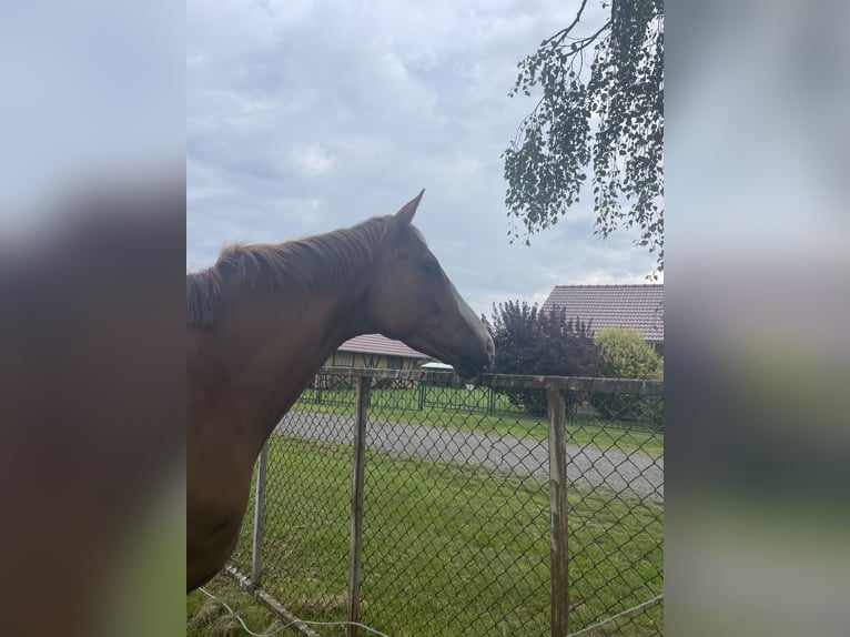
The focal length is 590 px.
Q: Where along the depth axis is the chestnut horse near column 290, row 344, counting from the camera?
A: 196.8 centimetres
